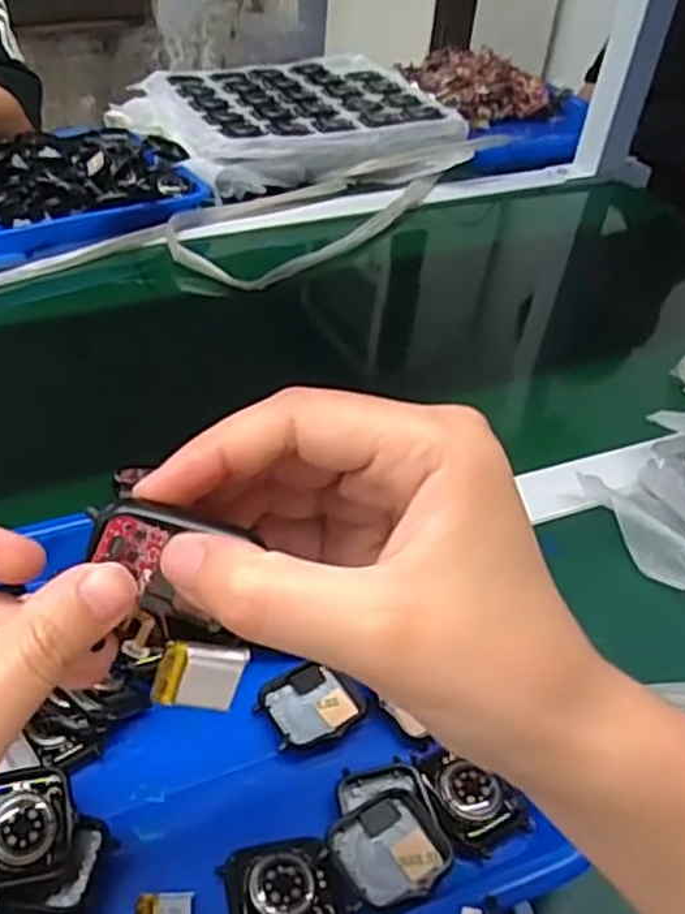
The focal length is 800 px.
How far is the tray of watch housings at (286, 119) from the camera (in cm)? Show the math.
Endpoints: (113, 126), (436, 99)
Physical size ≈ 36.7 cm
Size in the image = √((436 − 113)² + (126 − 99)²) = 324 px
Depth = focal length × physical size / size in the image = 800 × 36.7 / 324 = 90.6 cm
